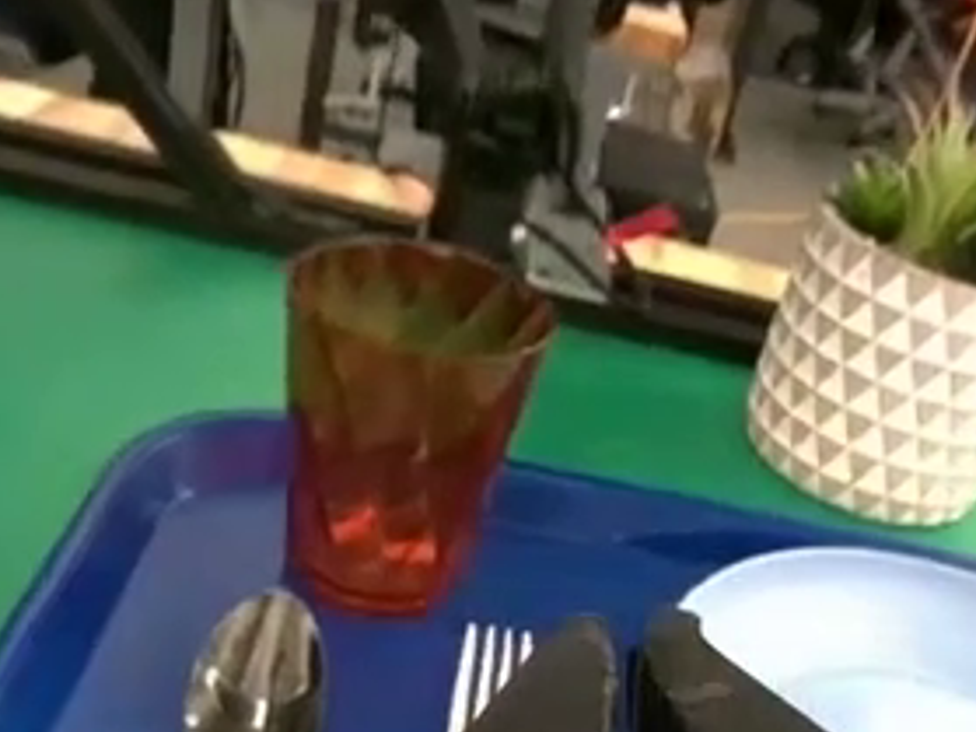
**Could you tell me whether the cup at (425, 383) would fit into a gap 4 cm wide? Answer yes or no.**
no

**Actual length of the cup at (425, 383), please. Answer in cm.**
12.9 cm

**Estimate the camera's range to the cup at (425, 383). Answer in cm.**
33.7 cm

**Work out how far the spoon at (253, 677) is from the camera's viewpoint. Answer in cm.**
33.0 cm

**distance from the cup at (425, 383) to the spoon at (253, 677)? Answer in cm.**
9.9 cm

